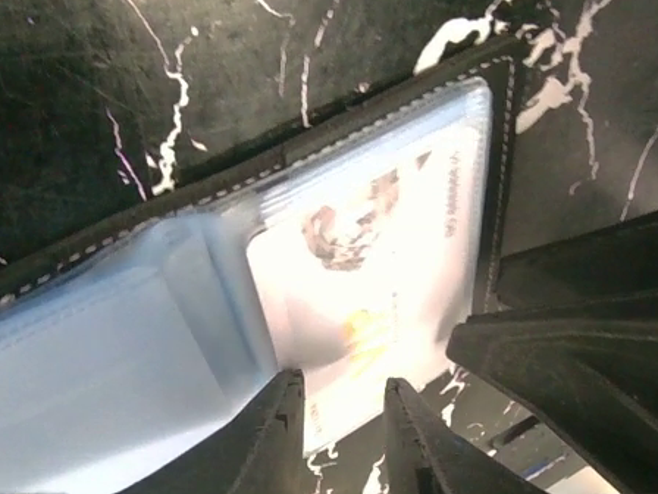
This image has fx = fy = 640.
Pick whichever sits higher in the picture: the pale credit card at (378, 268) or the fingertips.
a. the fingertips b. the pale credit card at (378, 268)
b

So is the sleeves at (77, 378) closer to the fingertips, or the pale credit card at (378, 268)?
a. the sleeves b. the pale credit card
b

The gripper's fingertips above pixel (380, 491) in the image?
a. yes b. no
a

